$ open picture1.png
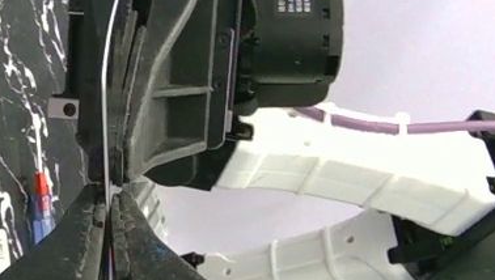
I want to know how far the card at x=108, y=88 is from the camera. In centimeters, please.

roughly 17.1 cm

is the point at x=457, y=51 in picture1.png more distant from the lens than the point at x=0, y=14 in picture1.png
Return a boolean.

true

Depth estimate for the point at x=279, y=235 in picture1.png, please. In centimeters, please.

roughly 89.0 cm

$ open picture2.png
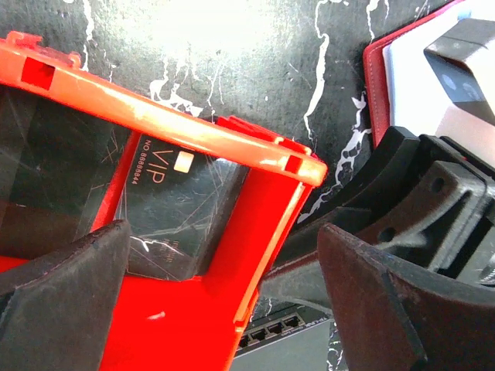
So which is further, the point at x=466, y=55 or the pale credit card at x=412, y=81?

the pale credit card at x=412, y=81

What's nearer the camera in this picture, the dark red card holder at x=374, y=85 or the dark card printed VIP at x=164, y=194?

the dark card printed VIP

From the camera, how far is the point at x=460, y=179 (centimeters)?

roughly 15.0 cm

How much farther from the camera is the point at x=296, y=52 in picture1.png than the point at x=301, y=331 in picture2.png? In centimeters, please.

5.1 cm

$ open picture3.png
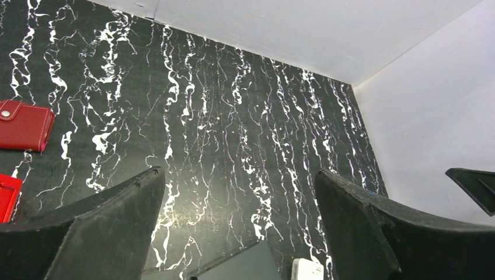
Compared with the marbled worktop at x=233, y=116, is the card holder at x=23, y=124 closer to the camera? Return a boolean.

true

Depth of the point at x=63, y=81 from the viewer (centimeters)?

roughly 46.9 cm

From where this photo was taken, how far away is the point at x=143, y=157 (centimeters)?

roughly 48.7 cm

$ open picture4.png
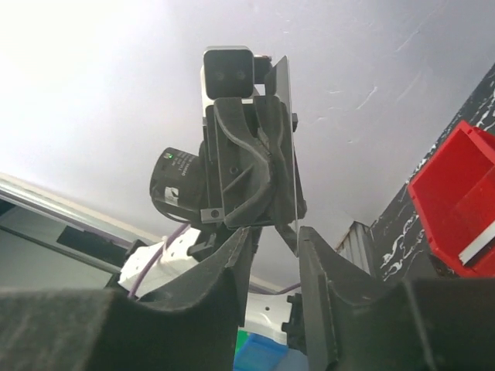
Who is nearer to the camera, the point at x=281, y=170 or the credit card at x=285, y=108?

the point at x=281, y=170

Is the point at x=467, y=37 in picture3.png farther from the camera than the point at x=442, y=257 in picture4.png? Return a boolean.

true

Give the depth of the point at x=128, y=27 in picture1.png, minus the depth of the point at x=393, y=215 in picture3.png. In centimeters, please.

11.3 cm

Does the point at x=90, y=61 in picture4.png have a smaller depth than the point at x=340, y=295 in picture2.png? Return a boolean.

false

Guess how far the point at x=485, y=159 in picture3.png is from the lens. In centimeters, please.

roughly 65.2 cm

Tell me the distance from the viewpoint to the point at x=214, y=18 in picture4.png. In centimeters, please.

roughly 62.4 cm

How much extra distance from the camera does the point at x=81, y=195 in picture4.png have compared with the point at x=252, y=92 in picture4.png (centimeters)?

roughly 56.8 cm

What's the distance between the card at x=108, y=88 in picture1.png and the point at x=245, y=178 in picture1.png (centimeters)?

roughly 21.7 cm

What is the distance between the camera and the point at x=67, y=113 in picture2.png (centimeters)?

roughly 15.6 cm

